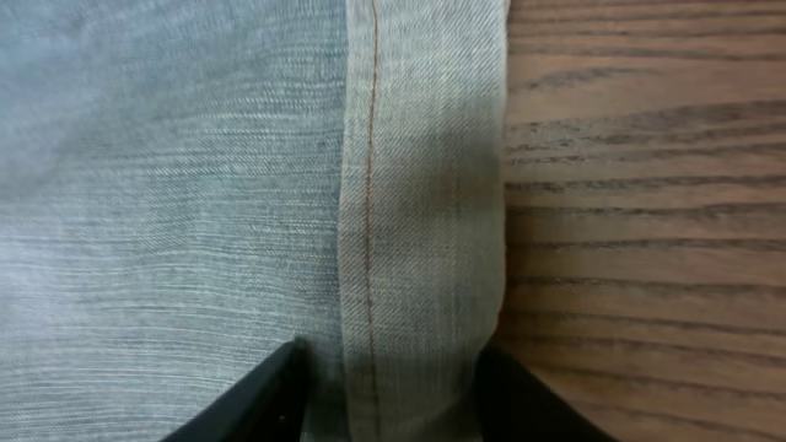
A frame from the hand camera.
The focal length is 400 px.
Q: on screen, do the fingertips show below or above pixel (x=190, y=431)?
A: above
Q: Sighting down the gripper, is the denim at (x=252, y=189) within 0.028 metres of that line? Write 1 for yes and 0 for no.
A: 0
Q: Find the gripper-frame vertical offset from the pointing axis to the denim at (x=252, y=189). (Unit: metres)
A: 0.025 up
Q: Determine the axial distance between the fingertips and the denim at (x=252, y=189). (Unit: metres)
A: 0.052
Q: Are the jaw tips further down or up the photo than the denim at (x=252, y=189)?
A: down
